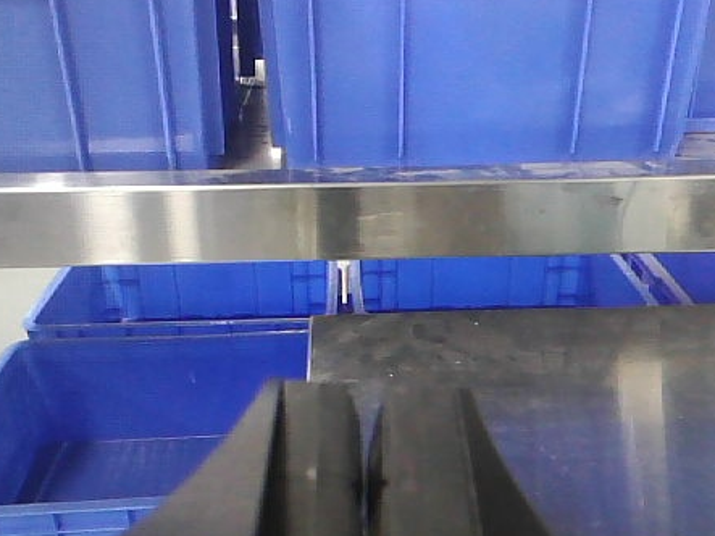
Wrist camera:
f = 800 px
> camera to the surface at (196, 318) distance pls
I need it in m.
1.35
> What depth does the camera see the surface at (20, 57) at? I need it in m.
0.56
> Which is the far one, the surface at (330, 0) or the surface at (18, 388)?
surface at (18, 388)
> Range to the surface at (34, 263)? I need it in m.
0.57
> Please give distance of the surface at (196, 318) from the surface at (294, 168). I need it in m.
0.80
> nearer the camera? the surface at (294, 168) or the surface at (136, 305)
surface at (294, 168)
